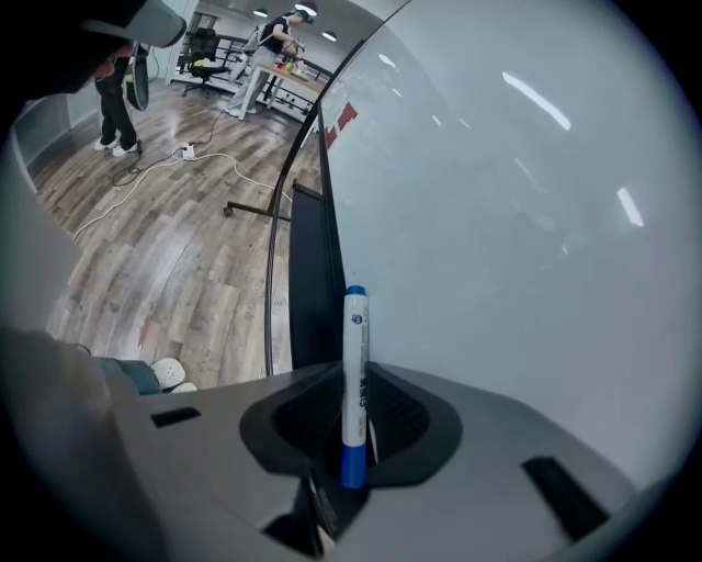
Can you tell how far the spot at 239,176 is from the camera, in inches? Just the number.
50.5
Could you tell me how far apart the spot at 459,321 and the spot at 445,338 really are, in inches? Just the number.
0.4
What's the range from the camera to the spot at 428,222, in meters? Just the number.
0.090
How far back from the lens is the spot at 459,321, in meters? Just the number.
0.071
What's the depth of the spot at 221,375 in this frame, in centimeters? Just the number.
71.2
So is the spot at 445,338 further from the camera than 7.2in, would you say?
no
